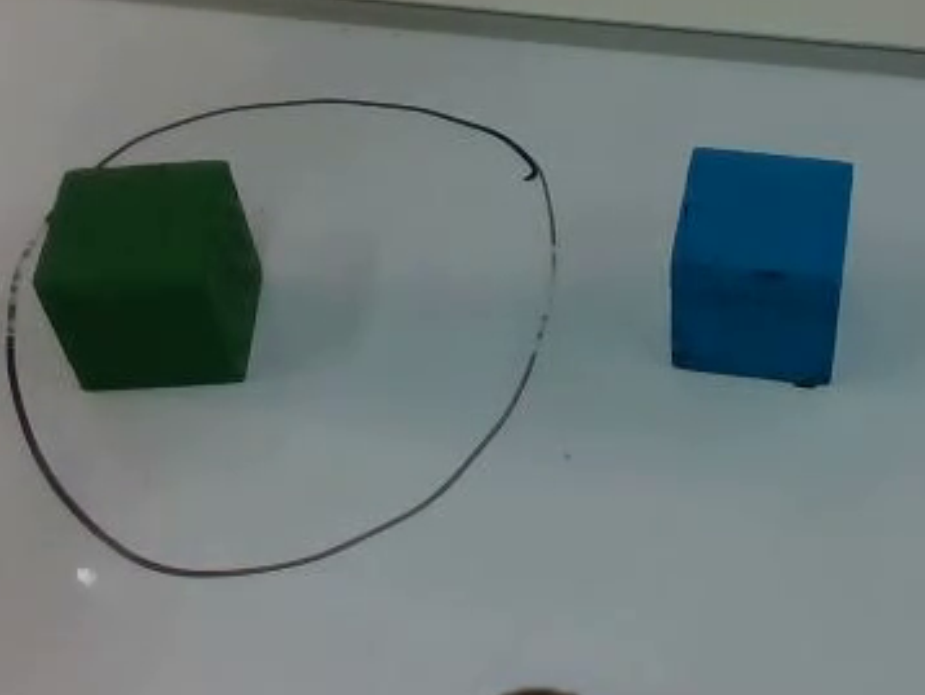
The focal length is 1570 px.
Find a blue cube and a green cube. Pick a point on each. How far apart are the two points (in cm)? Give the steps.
Blue cube: pixel (755, 267), depth ~ 43.8 cm
Green cube: pixel (148, 272), depth ~ 44.7 cm
Offset across the image ~ 17.1 cm
Depth offset = 44.7 - 43.8 = 0.9 cm
Distance = sqrt(offset across the image**2 + depth offset**2) = sqrt(17.1**2 + 0.9**2) = 17.1 cm
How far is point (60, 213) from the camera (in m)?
0.465
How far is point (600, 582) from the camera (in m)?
0.432
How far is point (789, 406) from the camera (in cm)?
46.9
